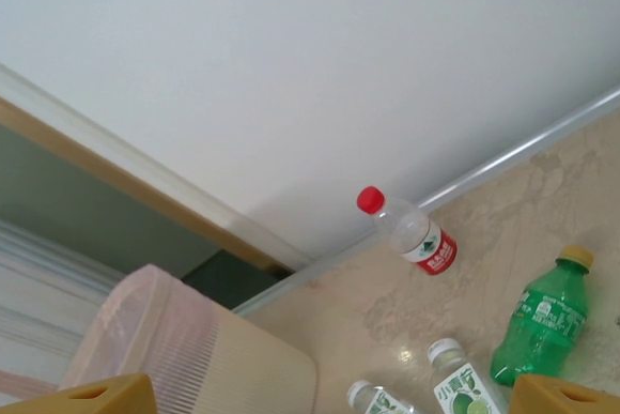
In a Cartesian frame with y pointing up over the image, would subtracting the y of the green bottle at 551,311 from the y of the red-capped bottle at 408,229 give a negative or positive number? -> Positive
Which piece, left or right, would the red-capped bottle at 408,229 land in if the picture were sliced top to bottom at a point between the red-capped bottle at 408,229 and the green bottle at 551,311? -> Left
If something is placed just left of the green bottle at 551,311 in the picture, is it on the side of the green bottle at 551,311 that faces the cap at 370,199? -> Yes
